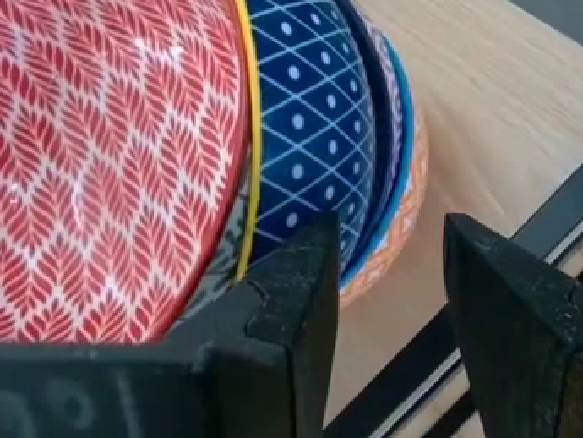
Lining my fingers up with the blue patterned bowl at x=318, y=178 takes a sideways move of 1.5 centimetres to the left.
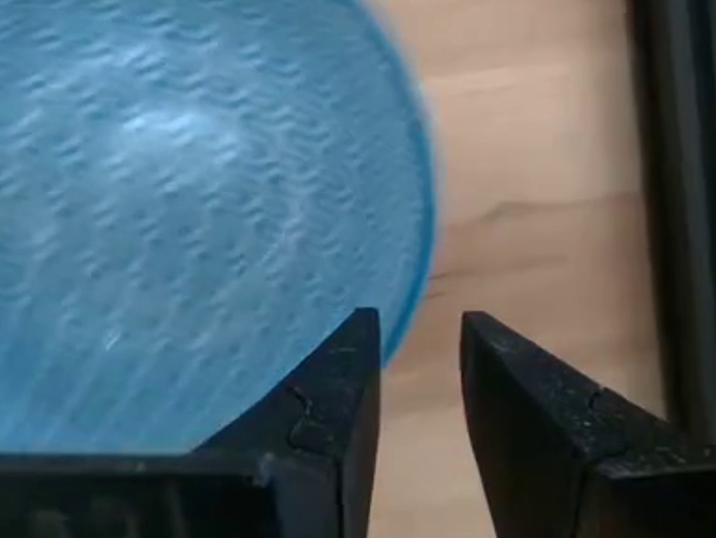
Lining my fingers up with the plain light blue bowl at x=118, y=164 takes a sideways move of 7.9 centimetres to the left.
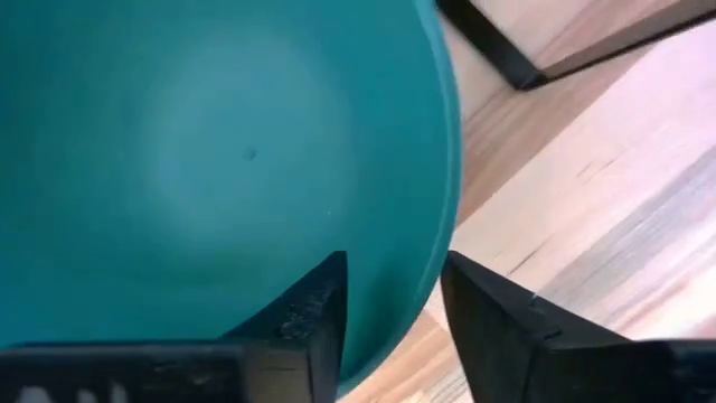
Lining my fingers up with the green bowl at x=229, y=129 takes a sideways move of 6.7 centimetres to the left.
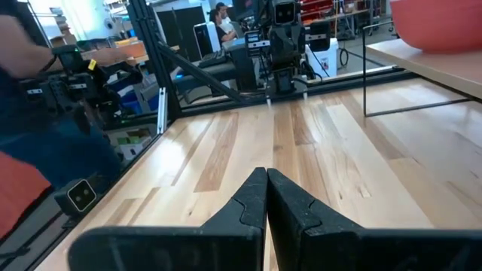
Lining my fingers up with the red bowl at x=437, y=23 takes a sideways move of 23.1 centimetres to the right.
